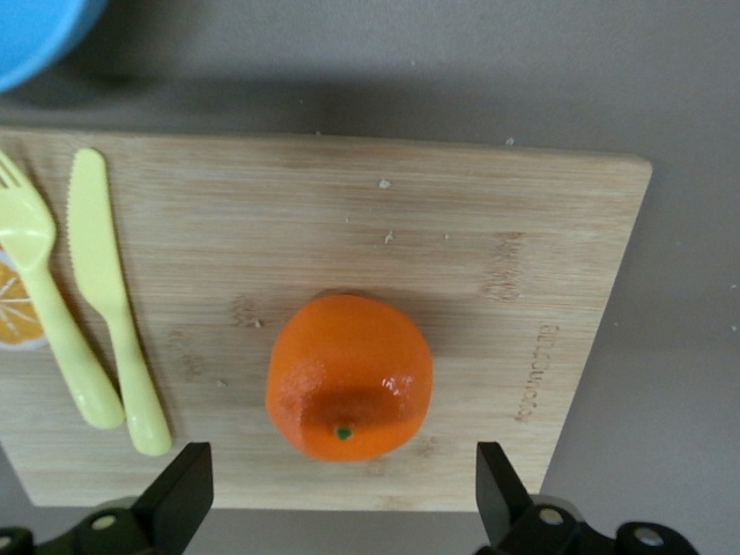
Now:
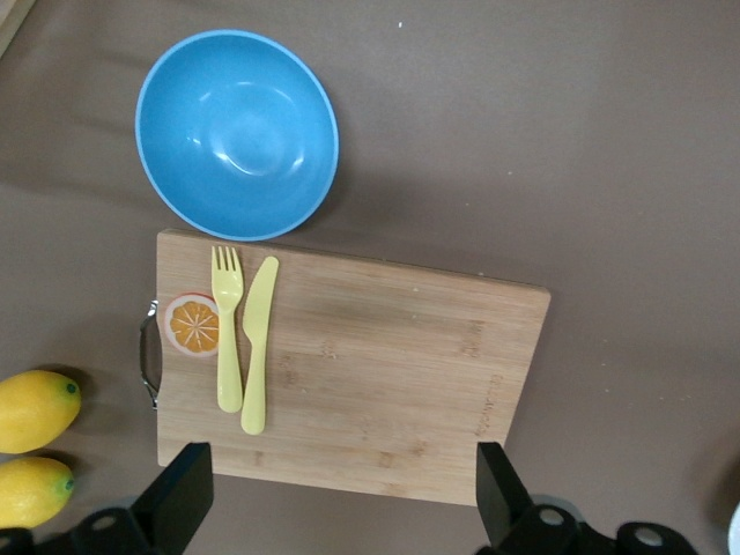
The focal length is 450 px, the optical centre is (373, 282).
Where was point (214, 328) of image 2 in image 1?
[26, 300]
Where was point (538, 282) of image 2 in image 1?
[619, 147]
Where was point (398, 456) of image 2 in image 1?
[393, 460]
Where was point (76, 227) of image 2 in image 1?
out of view
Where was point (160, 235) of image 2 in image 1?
out of view
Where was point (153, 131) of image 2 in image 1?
out of view
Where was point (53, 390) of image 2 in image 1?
out of view
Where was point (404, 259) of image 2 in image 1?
[356, 127]
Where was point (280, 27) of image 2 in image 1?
out of view
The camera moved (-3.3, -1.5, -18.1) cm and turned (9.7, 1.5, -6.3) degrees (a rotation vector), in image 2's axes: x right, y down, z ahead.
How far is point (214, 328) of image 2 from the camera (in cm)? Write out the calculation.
Same point in image 1: (26, 300)
Lens distortion: small
With the camera's turn undone = (26, 300) rotated by (-9.7, -1.5, 6.3) degrees = (-2, 338)
Disparity in x = -2 - 214 = -216 px
Pixels from centre = -2 - 373 = -375 px
Depth = (focal length * move right - pixels from centre * move ahead) / disparity = (450 * (-3.3) - (-375) * (-18.1)) / (-216) = (-1485 - 6787.5) / (-216) = -8272.5 / (-216) = 38.3 cm
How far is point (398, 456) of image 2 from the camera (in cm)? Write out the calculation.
Same point in image 1: (393, 460)
Lens distortion: small
With the camera's turn undone = (393, 460) rotated by (-9.7, -1.5, 6.3) degrees = (357, 556)
Disparity in y = 556 - 456 = 100 px
Pixels from centre = 556 - 282 = 274 px
Depth = (focal length * move down - pixels from centre * move ahead) / disparity = (450 * (-1.5) - 274 * (-18.1)) / 100 = (-675 - (-4959.4)) / 100 = 4284.4 / 100 = 42.8 cm
